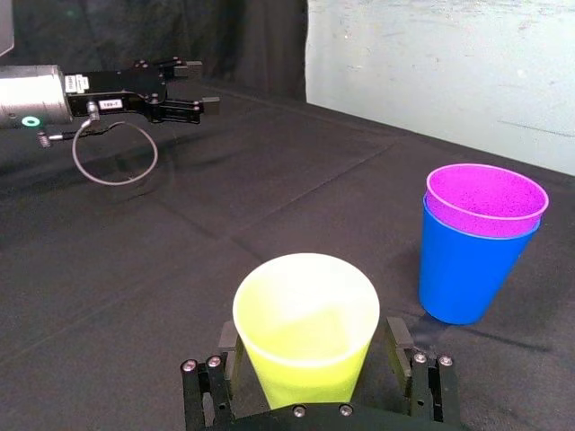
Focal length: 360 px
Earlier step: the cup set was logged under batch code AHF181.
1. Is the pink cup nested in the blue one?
Yes, it is.
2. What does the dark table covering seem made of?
Black fabric
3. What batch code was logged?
AHF181
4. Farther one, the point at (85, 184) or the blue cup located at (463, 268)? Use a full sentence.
Of the point at (85, 184) and the blue cup located at (463, 268), the one sitting further away is the point at (85, 184).
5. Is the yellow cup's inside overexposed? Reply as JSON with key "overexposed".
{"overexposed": true}
